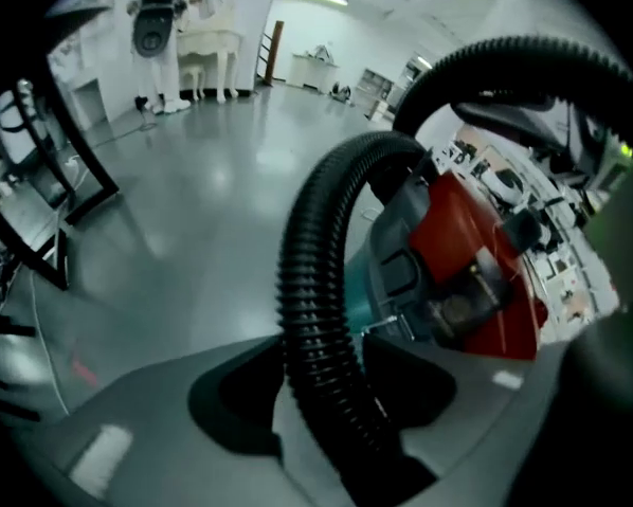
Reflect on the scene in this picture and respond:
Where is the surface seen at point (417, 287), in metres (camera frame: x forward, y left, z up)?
(0.141, -0.101, -0.034)

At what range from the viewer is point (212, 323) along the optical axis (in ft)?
1.217

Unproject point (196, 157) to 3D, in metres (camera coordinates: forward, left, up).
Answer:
(0.665, 0.641, 0.515)

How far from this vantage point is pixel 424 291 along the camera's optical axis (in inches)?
5.38

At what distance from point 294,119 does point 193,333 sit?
5.720 ft

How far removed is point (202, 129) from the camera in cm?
81.8

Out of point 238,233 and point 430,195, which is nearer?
point 430,195

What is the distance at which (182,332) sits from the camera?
0.331 m

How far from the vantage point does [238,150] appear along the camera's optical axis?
768 mm

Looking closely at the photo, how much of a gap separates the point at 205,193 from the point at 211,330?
535 millimetres

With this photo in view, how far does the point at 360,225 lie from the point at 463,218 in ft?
1.923

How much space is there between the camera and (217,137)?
0.803 meters

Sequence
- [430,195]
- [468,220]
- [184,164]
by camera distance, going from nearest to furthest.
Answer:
[468,220] < [430,195] < [184,164]

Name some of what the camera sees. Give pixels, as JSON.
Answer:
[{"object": "vacuum hose", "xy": [306, 294]}]

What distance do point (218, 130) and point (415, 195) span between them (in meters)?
1.304

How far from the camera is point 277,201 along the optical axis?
0.645m

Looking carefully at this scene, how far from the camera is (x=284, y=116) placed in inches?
47.73

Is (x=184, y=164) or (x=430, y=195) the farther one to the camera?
(x=184, y=164)
